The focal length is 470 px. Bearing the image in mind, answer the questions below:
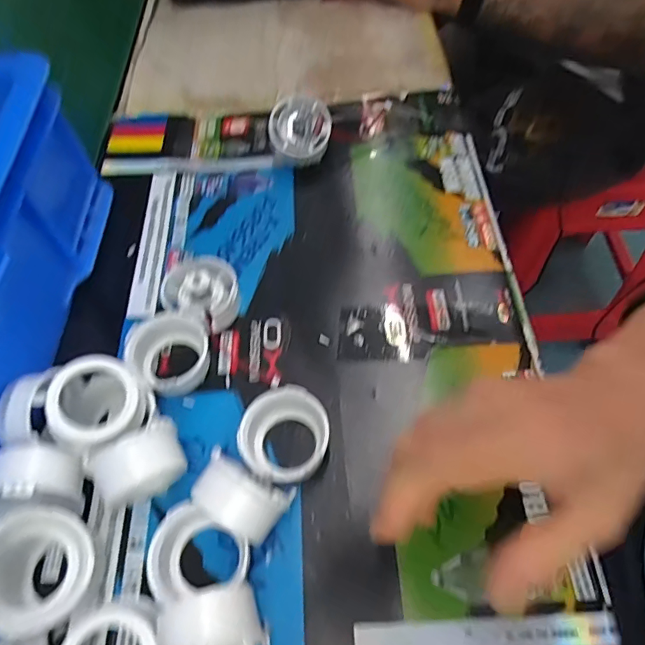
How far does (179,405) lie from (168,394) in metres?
0.011

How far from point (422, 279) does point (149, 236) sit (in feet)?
0.747

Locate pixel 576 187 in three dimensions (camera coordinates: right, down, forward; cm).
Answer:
(36.1, -19.2, 67.1)

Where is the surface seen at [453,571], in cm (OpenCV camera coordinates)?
(7.3, 13.8, 26.2)

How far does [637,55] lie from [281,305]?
1.460 ft

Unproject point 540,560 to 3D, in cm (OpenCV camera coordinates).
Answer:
(9.0, 9.8, 19.4)

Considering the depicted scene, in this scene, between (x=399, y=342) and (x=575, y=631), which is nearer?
(x=575, y=631)

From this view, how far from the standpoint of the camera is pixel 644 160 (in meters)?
0.639

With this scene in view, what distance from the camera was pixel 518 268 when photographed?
2.531ft

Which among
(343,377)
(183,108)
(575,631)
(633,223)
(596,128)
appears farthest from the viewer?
(633,223)

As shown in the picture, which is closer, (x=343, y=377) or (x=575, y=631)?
(x=575, y=631)

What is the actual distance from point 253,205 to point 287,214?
33mm

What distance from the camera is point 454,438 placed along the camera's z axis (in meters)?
0.193

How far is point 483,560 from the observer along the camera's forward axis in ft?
0.869

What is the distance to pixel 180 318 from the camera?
333 millimetres

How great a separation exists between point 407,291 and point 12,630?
29.6cm

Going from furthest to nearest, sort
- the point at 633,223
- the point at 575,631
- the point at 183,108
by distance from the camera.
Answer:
the point at 633,223 > the point at 183,108 > the point at 575,631

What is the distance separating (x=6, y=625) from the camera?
0.723ft

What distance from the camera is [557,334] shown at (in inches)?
40.27

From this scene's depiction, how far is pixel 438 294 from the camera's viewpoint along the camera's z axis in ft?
1.144

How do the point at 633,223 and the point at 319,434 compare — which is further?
the point at 633,223

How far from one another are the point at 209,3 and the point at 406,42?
0.837 feet

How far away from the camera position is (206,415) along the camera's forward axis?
320mm
